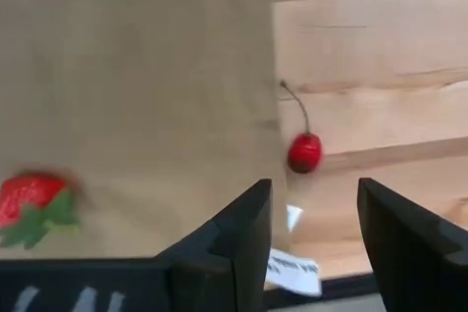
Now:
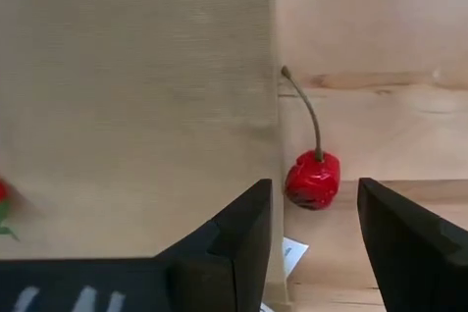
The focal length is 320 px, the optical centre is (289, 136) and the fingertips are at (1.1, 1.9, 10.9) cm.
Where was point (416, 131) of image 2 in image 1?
[364, 117]
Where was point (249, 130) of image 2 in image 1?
[259, 124]
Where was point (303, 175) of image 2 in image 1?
[298, 150]
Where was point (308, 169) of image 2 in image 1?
[301, 146]
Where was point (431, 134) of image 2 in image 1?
[372, 118]
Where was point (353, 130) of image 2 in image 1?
[327, 118]
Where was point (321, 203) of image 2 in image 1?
[313, 165]
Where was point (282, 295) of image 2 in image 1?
[286, 247]
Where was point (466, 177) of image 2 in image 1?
[397, 143]
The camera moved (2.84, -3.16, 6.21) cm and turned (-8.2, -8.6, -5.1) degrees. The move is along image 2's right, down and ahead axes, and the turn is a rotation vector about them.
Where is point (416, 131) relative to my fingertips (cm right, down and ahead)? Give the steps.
Match in image 1: (364, 117)
Lens distortion: small
Corrected for the turn = (364, 117) rotated by (8.2, 8.6, 5.1) degrees = (422, 78)
Parallax in y = 78 − 131 = -53 px
Pixels from centre = 78 − 136 = -58 px
Depth = (focal length × move down − pixels from centre × move ahead) ÷ parallax = (320 × (-3.16) − (-58) × 6.21) ÷ (-53) = (-1011.2 − (-360.18)) ÷ (-53) = -651.02 ÷ (-53) = 12.3 cm
Right of the camera = (x − centre x) × depth ÷ focal length = (416 − 289) × 12.3 ÷ 320 = 4.9 cm
Down from the camera = (y − centre y) × depth ÷ focal length = (131 − 136) × 12.3 ÷ 320 = -0.2 cm
From the fingertips = (right, down, depth) − fingertips = (4.9, -0.2, 12.3) − (1.1, 1.9, 10.9) = (3.8, -2.1, 1.4) cm
Would closing now pinch that exact spot? no
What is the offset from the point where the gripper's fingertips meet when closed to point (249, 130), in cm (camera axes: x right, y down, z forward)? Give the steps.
Match in image 1: (259, 124)
Lens distortion: small
Corrected for the turn = (259, 124) rotated by (8.2, 8.6, 5.1) degrees = (310, 77)
Parallax in x = 310 − 249 = 61 px
Pixels from centre = 310 − 289 = 21 px
Depth = (focal length × move right − pixels from centre × move ahead) ÷ parallax = (320 × 2.84 − 21 × 6.21) ÷ 61 = (908.8 − 130.41) ÷ 61 = 778.39 ÷ 61 = 12.8 cm
Right of the camera = (x − centre x) × depth ÷ focal length = (249 − 289) × 12.8 ÷ 320 = -1.6 cm
Down from the camera = (y − centre y) × depth ÷ focal length = (130 − 136) × 12.8 ÷ 320 = -0.2 cm
From the fingertips = (right, down, depth) − fingertips = (-1.6, -0.2, 12.8) − (1.1, 1.9, 10.9) = (-2.7, -2.1, 1.9) cm
Would closing now pinch that exact spot? no
